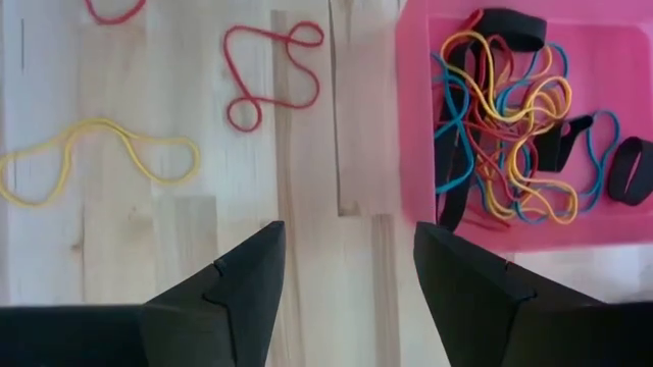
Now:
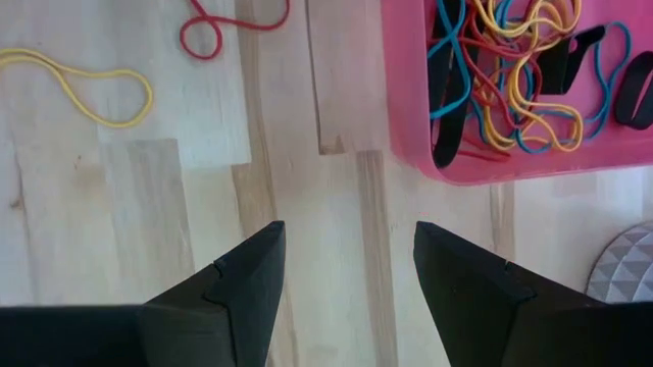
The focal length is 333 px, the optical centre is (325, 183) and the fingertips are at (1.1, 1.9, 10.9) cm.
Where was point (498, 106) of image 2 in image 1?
[498, 181]
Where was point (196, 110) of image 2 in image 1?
[234, 173]
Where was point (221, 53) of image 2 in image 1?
[259, 127]
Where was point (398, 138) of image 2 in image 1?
[408, 204]
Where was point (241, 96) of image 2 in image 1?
[273, 162]
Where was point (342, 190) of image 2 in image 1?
[357, 249]
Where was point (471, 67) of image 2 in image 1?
[474, 147]
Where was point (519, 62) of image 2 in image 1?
[518, 143]
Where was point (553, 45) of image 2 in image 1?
[547, 129]
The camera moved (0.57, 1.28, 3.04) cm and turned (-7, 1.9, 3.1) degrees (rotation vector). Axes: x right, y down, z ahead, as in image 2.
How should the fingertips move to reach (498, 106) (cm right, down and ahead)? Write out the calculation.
In image 1: (498, 181)
Lens distortion: small
Without the rotation = (498, 181) rotated by (7, -1.9, -3.1) degrees = (484, 131)
Disparity in y = 131 − 106 = 25 px
Pixels from centre = 131 − 183 = -52 px
Depth = (focal length × move down − pixels from centre × move ahead) / disparity = (333 × 1.28 − (-52) × 3.04) / 25 = (426.24 − (-158.08)) / 25 = 584.32 / 25 = 23.4 cm
Right of the camera = (x − centre x) × depth / focal length = (498 − 325) × 23.4 / 333 = 12.2 cm
Down from the camera = (y − centre y) × depth / focal length = (106 − 183) × 23.4 / 333 = -5.4 cm
Offset = (right, down, depth) − fingertips = (12.2, -5.4, 23.4) − (1.1, 1.9, 10.9) = (11.1, -7.3, 12.5) cm
Between the fingers? no
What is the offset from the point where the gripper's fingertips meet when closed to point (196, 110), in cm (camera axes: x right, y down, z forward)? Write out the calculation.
In image 1: (234, 173)
Lens distortion: small
Without the rotation = (234, 173) rotated by (7, -1.9, -3.1) degrees = (219, 137)
Disparity in y = 137 − 110 = 27 px
Pixels from centre = 137 − 183 = -46 px
Depth = (focal length × move down − pixels from centre × move ahead) / disparity = (333 × 1.28 − (-46) × 3.04) / 27 = (426.24 − (-139.84)) / 27 = 566.08 / 27 = 21.0 cm
Right of the camera = (x − centre x) × depth / focal length = (196 − 325) × 21.0 / 333 = -8.1 cm
Down from the camera = (y − centre y) × depth / focal length = (110 − 183) × 21.0 / 333 = -4.6 cm
Offset = (right, down, depth) − fingertips = (-8.1, -4.6, 21.0) − (1.1, 1.9, 10.9) = (-9.2, -6.5, 10.1) cm
Between the fingers? no
